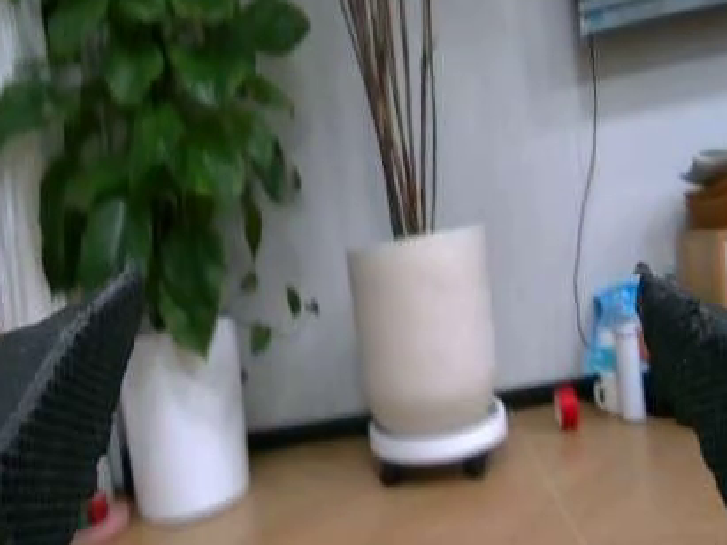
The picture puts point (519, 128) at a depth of 2.03m.
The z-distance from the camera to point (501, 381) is 2.06m.
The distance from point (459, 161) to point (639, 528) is 1.11m.
